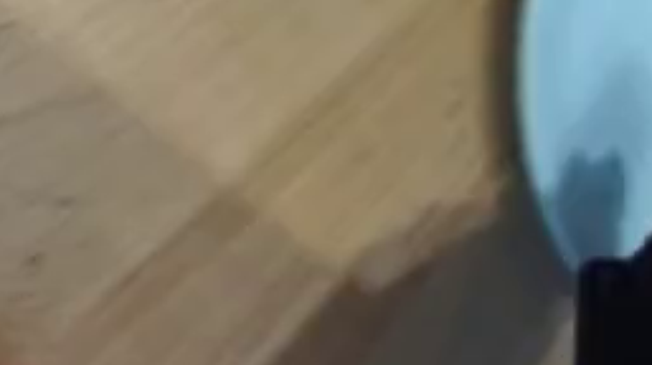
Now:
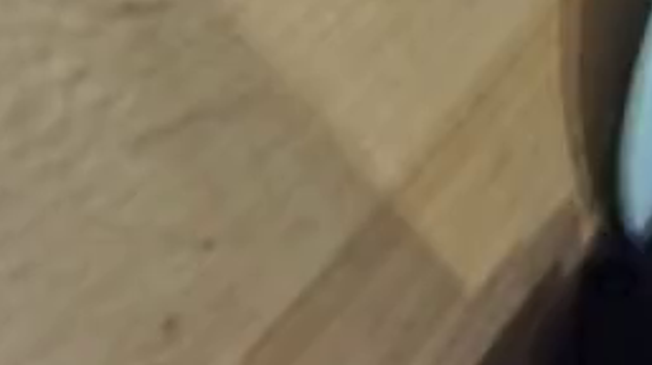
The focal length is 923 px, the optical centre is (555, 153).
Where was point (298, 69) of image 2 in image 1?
[135, 75]
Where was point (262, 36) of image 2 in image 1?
[99, 50]
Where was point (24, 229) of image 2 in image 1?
out of view
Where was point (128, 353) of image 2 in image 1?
out of view
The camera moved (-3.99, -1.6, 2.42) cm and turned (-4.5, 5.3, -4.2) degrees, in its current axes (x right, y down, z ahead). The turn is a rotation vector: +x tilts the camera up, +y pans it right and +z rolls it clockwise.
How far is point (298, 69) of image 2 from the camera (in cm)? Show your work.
Same point in image 1: (135, 75)
Lens distortion: small
Corrected for the turn = (135, 75) rotated by (4.5, -5.3, 4.2) degrees = (32, -40)
Disparity in x = 32 - 298 = -266 px
Pixels from centre = 32 - 555 = -523 px
Depth = (focal length * move right - pixels from centre * move ahead) / disparity = (923 * (-3.99) - (-523) * 2.42) / (-266) = (-3682.77 - (-1265.66)) / (-266) = -2417.11 / (-266) = 9.1 cm
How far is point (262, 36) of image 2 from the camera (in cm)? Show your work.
Same point in image 1: (99, 50)
Lens distortion: small
Corrected for the turn = (99, 50) rotated by (4.5, -5.3, 4.2) degrees = (-8, -70)
Disparity in x = -8 - 262 = -270 px
Pixels from centre = -8 - 555 = -563 px
Depth = (focal length * move right - pixels from centre * move ahead) / disparity = (923 * (-3.99) - (-563) * 2.42) / (-270) = (-3682.77 - (-1362.46)) / (-270) = -2320.31 / (-270) = 8.6 cm
